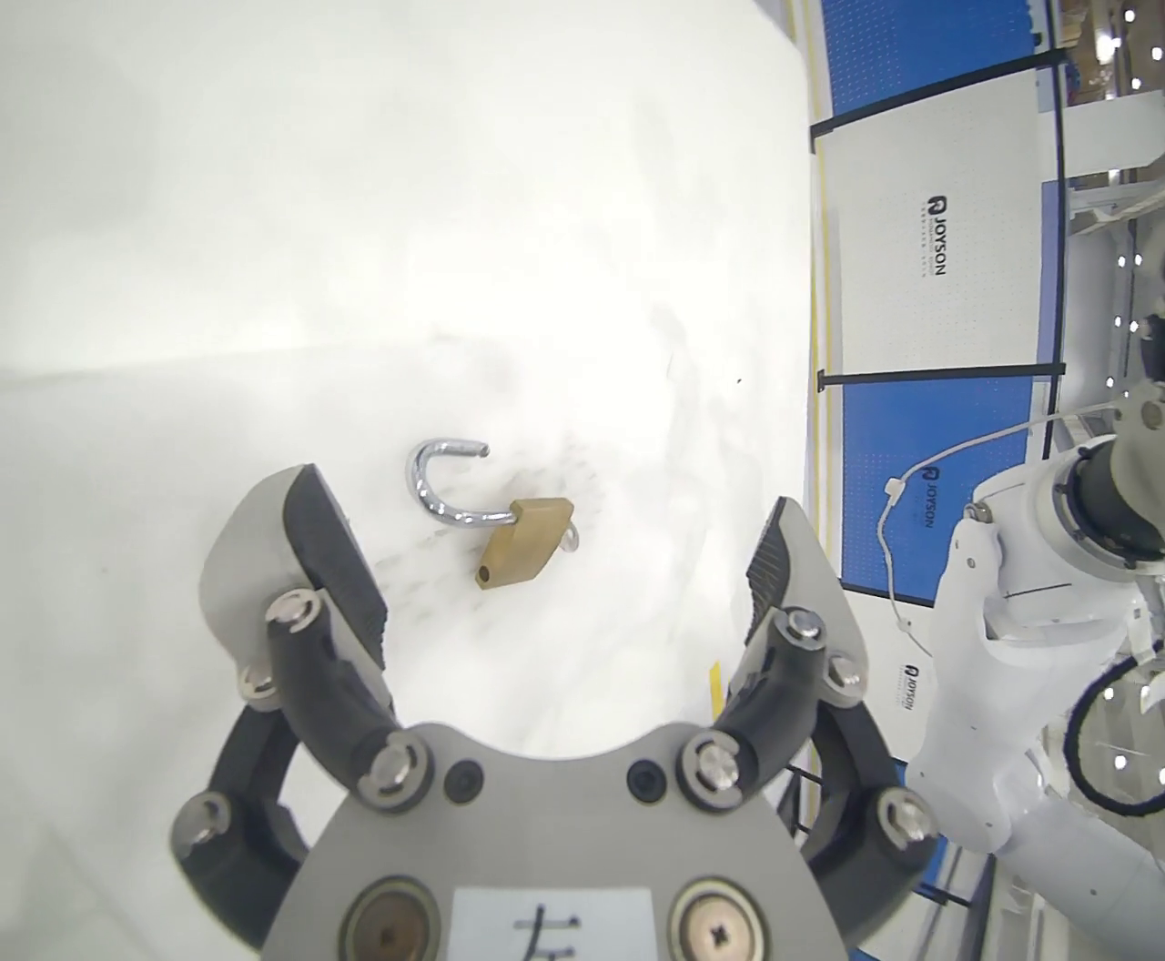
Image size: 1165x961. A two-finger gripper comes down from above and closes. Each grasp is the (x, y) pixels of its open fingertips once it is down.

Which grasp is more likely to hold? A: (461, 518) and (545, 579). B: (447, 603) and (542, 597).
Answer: A

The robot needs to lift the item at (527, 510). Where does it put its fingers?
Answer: [[498, 620], [525, 455]]

